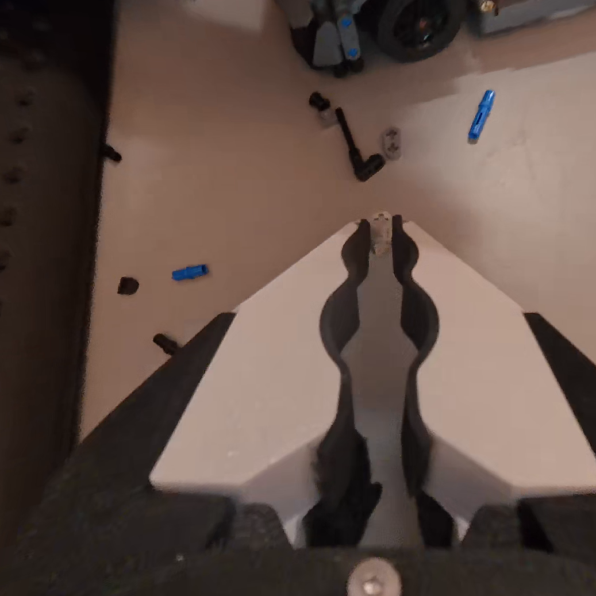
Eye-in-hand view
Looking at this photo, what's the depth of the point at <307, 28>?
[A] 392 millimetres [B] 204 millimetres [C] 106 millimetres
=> B
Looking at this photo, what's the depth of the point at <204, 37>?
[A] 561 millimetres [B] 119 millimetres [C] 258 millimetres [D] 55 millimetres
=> C
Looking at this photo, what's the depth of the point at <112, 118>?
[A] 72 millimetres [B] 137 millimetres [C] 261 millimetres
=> C
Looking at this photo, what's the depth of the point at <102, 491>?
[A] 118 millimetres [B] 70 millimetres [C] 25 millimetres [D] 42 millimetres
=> B
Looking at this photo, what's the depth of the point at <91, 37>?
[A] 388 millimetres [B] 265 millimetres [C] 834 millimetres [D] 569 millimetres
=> B
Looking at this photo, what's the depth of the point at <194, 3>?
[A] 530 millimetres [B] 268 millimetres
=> B
